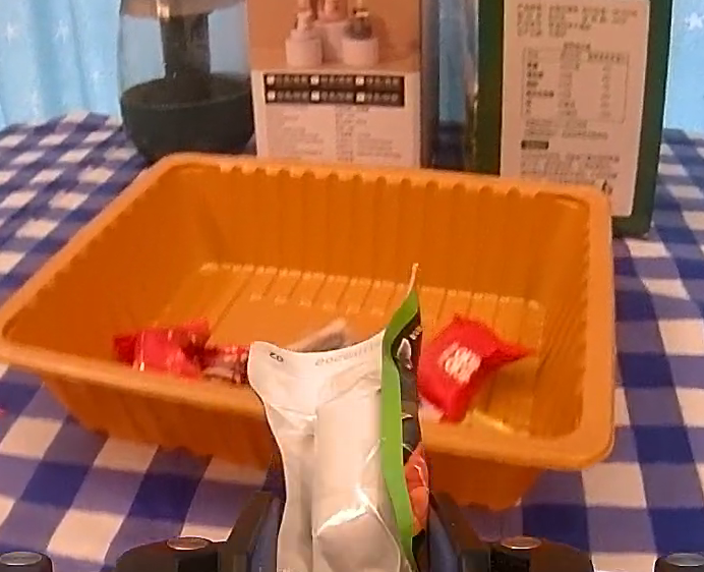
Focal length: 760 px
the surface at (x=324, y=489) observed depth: 5 inches
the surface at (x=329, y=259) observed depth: 18 inches
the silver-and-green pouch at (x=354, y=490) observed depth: 5 inches
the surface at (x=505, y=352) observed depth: 14 inches
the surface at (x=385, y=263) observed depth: 18 inches
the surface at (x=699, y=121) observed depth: 29 inches
